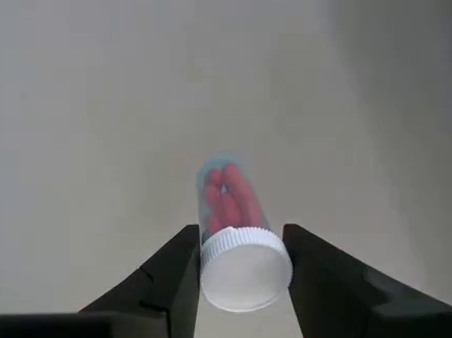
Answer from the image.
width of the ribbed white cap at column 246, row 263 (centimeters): 2.5
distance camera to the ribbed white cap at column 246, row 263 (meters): 0.090
